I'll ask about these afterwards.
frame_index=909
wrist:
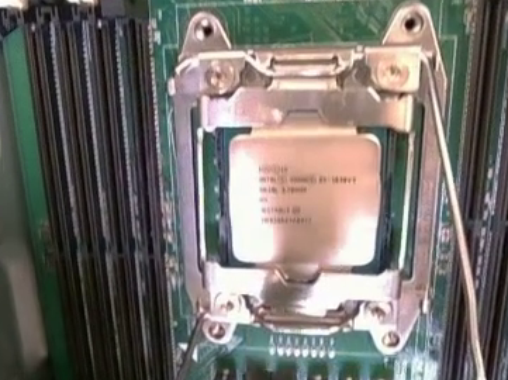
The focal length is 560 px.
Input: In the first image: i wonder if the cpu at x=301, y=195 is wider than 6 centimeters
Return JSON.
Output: {"result": false}
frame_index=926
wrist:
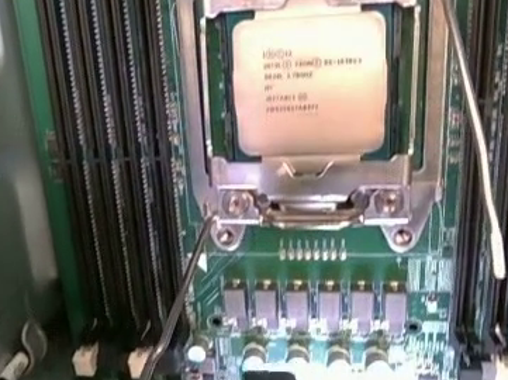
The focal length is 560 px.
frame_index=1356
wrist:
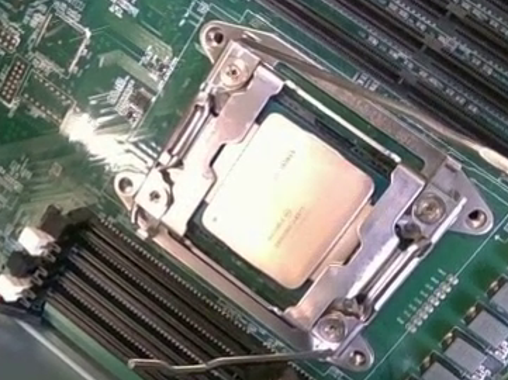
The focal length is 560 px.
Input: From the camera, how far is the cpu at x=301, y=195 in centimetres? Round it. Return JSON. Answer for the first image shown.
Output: {"result_cm": 16}
